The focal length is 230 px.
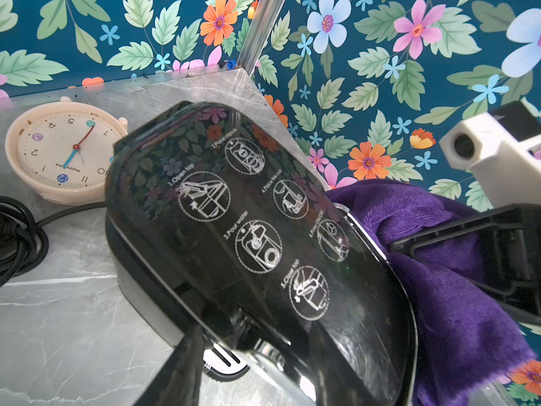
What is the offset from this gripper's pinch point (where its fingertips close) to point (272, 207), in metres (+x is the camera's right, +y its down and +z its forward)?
(0.005, -0.049, 0.031)

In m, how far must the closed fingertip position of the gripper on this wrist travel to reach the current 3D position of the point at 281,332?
0.009

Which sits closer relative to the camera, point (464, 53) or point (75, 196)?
point (75, 196)

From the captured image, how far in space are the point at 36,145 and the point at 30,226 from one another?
93 millimetres

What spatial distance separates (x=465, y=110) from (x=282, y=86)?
355 mm

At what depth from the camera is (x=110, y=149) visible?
0.29 meters

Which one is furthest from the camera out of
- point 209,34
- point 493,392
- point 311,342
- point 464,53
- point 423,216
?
point 493,392

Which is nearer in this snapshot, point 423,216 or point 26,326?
point 423,216

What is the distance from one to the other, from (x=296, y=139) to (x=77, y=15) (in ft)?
1.47

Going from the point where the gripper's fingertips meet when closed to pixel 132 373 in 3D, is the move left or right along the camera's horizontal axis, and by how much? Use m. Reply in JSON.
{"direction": "left", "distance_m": 0.148}

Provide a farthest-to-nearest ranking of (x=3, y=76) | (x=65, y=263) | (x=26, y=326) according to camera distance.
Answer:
(x=3, y=76) → (x=65, y=263) → (x=26, y=326)

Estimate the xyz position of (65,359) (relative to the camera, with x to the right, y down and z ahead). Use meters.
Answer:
(-0.210, 0.151, 0.220)

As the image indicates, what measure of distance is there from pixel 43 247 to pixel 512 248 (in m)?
0.41

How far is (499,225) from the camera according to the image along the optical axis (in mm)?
142

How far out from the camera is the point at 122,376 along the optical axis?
23.6 centimetres

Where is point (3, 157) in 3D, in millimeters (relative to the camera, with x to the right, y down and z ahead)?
(-326, -52, 260)

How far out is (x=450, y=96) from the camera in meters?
0.37

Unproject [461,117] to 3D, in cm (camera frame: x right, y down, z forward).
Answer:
(30.1, -12.6, 37.5)

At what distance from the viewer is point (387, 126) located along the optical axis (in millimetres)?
448

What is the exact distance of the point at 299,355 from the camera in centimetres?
9.6

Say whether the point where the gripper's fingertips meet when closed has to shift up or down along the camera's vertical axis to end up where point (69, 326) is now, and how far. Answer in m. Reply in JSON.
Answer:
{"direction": "down", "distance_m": 0.074}

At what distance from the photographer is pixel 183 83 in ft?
1.45

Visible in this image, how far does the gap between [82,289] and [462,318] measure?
0.34 meters

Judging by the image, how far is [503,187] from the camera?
6.76 inches

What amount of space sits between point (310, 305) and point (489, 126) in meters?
0.18

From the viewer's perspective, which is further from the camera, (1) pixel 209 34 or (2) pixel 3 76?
(1) pixel 209 34

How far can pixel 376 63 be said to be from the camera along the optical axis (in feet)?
1.35
